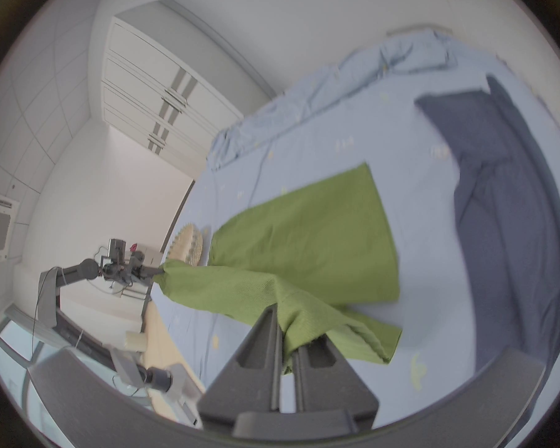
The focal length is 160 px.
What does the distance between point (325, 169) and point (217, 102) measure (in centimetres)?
123.4

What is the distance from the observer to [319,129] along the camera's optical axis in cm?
45.2

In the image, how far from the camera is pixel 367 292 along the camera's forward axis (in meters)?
0.196

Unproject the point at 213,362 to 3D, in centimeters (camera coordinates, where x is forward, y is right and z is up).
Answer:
(31.8, -17.7, -36.0)

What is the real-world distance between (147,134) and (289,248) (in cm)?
230.3

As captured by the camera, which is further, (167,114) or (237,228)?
(167,114)

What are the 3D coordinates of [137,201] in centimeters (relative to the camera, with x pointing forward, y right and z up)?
(201.7, -224.9, 35.3)

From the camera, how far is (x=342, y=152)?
35.0 centimetres

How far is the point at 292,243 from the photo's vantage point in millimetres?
317

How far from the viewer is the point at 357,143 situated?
0.331 meters

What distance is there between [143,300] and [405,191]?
13.791 ft

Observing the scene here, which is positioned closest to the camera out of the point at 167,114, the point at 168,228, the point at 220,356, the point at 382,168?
the point at 382,168

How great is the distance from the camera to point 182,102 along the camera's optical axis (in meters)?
1.043

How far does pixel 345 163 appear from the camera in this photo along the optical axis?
0.332 meters

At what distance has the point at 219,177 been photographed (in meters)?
0.864

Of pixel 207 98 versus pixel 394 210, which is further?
pixel 207 98

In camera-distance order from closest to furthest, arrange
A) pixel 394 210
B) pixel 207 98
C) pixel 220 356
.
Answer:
pixel 394 210 → pixel 220 356 → pixel 207 98

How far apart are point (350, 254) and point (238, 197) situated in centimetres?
46.4

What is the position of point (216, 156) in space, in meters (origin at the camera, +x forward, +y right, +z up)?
(0.992, -0.429, 0.456)

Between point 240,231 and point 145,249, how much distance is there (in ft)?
10.099

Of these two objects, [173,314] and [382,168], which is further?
[173,314]

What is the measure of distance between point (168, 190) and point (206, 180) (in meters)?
1.943

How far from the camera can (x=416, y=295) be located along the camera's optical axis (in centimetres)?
16.0
